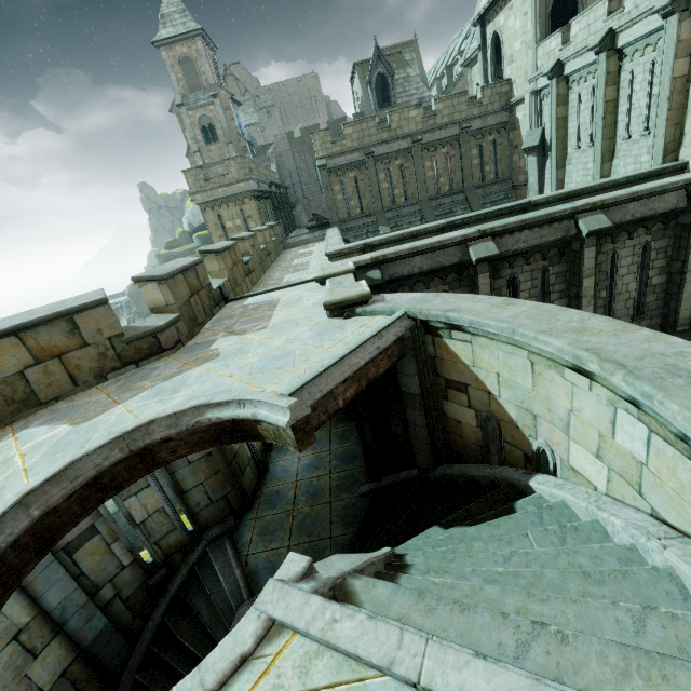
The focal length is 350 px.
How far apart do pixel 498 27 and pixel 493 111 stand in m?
5.02

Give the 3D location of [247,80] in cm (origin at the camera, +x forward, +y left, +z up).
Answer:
(7169, 2027, 5500)

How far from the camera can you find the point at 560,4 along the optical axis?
23.3 m

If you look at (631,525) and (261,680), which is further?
(631,525)

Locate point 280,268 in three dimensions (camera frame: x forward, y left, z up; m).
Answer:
(16.30, 3.08, 3.64)

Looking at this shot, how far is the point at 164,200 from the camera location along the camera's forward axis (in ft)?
254

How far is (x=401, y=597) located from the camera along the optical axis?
2.05 m

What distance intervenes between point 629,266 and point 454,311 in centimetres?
980

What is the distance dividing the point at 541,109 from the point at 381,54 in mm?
23284

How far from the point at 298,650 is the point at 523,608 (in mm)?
1381

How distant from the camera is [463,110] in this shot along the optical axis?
73.2 ft

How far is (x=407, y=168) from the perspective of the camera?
23.7 metres

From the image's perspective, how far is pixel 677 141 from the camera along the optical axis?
12898 millimetres

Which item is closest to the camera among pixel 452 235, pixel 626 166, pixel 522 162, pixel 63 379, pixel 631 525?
pixel 631 525

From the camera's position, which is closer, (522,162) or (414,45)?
(522,162)

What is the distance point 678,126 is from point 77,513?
2026 cm

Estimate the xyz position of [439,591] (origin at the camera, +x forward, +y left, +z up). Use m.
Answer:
(2.33, -0.64, -1.66)

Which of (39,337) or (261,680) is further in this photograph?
(39,337)

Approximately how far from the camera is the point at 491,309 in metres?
4.88

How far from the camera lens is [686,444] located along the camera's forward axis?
100 inches

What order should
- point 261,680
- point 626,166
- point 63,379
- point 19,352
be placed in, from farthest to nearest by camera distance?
point 626,166 > point 63,379 > point 19,352 > point 261,680

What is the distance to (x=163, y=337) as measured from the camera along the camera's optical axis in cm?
678

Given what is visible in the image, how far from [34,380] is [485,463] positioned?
25.4ft
